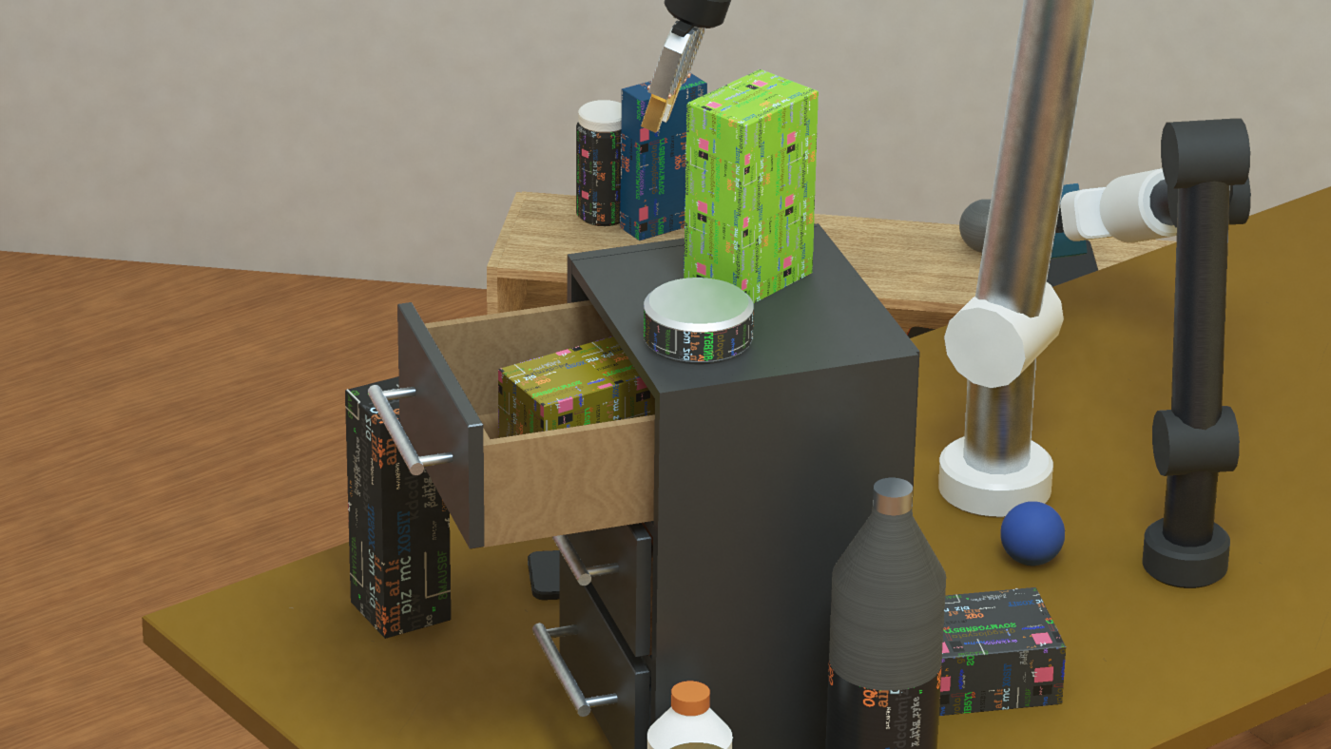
[request] Estimate depth: the bottle at pixel (886, 631).
[reply] 11ft
[request] How far away does the ball at pixel (1032, 533) sit from the point where this was shot?
[reply] 12ft
